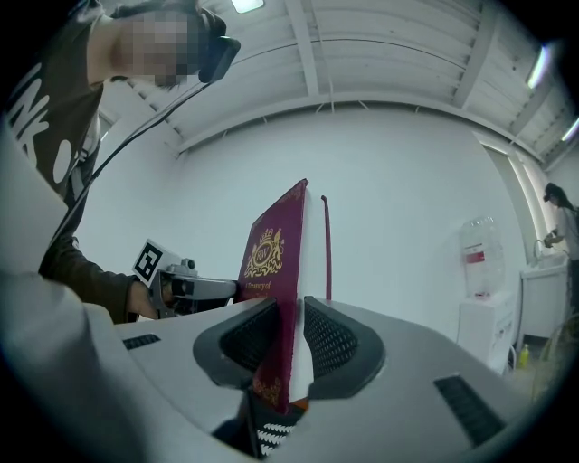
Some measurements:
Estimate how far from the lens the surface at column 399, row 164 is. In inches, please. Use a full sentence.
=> The photo places the surface at column 399, row 164 at a depth of 31.6 inches.
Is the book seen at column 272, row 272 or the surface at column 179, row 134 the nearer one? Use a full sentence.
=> Of the book seen at column 272, row 272 and the surface at column 179, row 134, the shallower in depth is the book seen at column 272, row 272.
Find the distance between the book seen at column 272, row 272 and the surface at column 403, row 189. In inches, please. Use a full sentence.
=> Taking depth into account, the book seen at column 272, row 272 and the surface at column 403, row 189 are 41.6 inches apart.
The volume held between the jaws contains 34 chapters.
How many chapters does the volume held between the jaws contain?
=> 34 chapters
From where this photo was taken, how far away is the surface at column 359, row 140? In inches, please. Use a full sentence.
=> The surface at column 359, row 140 is at a depth of 36.9 inches.
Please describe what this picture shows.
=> A gripper holds a maroon book with gold decoration upright in a white-walled room, while a person on the left uses another gripper and a second person stands in the background on the right.
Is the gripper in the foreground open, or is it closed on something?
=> The gripper is closed on an object.
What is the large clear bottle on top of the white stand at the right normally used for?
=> Supplying drinking water
